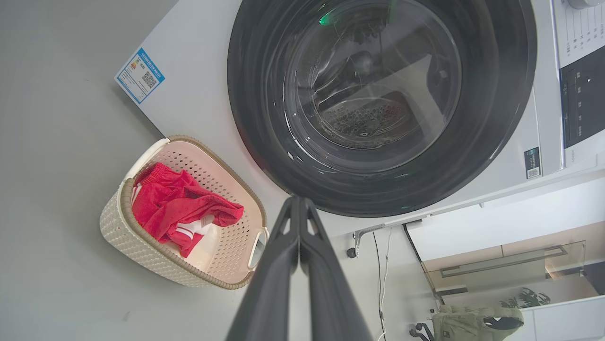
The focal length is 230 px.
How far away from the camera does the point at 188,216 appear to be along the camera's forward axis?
0.402 meters

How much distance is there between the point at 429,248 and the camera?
355.1 centimetres

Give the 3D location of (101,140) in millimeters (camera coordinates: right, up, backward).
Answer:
(-392, 52, -449)

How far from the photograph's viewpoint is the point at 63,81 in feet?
1.399

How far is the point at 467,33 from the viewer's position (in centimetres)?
31.5

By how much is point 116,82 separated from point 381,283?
70.32 inches

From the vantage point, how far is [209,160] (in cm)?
49.4

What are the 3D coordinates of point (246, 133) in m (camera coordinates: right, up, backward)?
(-0.107, 0.064, -0.451)

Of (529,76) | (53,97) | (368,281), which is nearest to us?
(529,76)

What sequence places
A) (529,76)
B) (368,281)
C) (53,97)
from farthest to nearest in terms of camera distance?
(368,281), (53,97), (529,76)

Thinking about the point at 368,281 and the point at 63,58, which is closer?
the point at 63,58

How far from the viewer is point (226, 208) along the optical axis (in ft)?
1.286

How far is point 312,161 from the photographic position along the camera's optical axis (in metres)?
0.477

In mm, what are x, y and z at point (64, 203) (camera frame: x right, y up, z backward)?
(-383, -58, -365)

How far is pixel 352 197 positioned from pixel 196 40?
41.7 centimetres

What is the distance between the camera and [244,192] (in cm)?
54.9

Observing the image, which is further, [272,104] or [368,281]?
[368,281]

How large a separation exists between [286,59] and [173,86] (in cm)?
24.1

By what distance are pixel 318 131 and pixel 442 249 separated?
3902mm

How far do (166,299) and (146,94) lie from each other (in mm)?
415

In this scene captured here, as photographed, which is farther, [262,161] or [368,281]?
[368,281]

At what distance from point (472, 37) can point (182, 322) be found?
684mm

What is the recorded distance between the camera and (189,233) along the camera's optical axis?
454 mm
